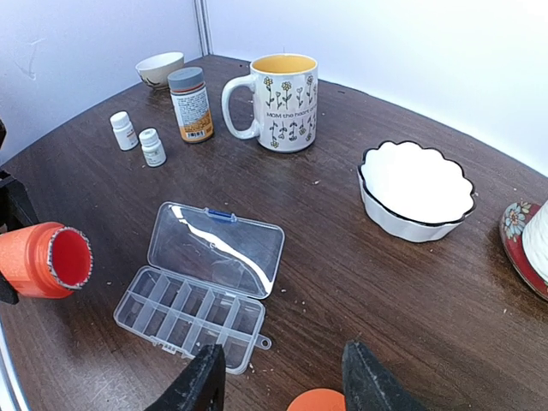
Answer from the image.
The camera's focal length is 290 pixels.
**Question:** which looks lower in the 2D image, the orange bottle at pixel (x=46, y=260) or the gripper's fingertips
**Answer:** The gripper's fingertips.

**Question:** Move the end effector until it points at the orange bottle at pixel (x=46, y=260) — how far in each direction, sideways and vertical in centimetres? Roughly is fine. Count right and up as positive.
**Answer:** [-14, +0]

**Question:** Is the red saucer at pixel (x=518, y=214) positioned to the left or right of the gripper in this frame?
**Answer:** right

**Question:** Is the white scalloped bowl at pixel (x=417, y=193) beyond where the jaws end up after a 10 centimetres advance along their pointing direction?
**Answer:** Yes.

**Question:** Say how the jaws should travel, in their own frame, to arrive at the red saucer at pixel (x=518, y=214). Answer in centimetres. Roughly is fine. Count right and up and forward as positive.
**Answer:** [+31, -4, +20]

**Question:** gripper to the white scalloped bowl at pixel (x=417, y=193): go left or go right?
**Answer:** right

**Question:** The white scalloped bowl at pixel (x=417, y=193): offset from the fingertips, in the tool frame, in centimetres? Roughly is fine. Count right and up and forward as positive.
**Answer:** [+17, -3, +24]

